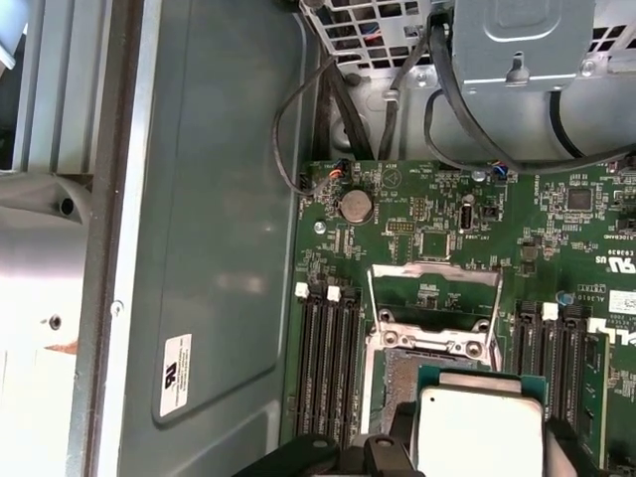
estimated depth of the silvery cpu cover at pixel column 433, row 270: 23.0 centimeters
the spot at pixel column 72, row 286 vs the spot at pixel column 508, row 54 nearer: the spot at pixel column 508, row 54
further back: the spot at pixel column 414, row 153 or the spot at pixel column 86, row 274: the spot at pixel column 414, row 153
